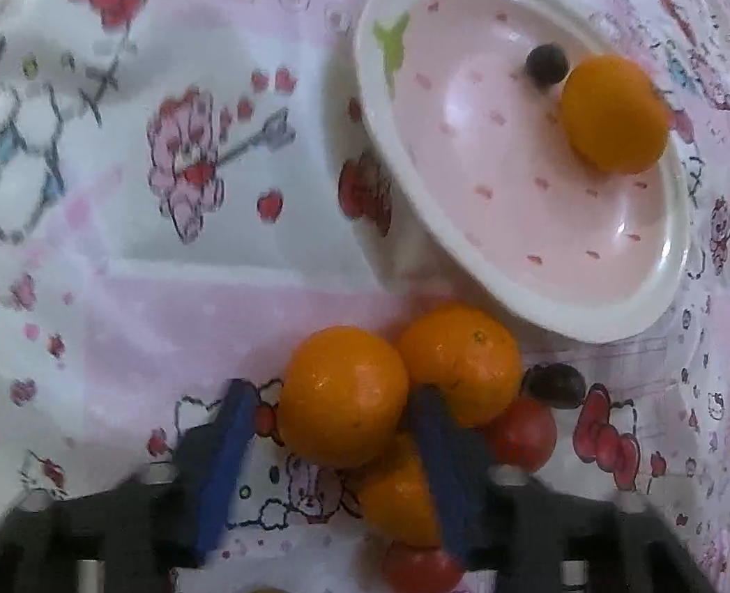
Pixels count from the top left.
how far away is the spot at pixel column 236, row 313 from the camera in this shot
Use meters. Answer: 0.134 meters
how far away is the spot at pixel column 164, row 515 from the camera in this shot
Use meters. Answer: 0.066 meters
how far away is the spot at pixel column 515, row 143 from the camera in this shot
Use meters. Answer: 0.187 meters
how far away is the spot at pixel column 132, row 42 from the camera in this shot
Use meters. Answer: 0.121 meters
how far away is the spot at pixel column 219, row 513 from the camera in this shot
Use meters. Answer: 0.075 meters
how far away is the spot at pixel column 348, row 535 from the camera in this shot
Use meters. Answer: 0.138 meters
